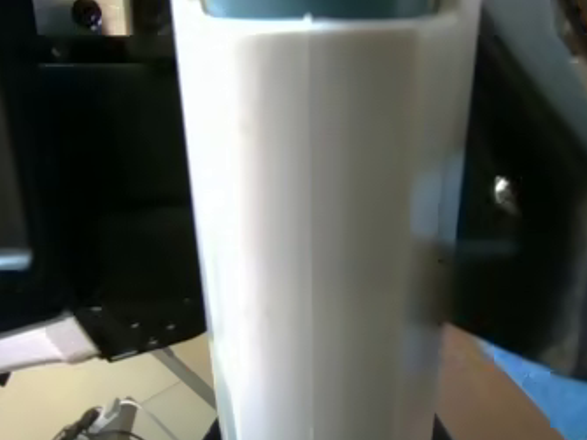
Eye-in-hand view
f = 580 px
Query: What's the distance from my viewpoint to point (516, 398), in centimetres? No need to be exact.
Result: 54 cm
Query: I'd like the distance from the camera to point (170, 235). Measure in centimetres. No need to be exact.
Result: 11 cm
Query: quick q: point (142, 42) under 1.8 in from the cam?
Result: no
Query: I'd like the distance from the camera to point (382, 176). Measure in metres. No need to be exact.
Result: 0.05 m
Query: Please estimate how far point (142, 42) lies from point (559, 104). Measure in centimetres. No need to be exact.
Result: 7 cm
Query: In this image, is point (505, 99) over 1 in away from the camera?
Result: yes
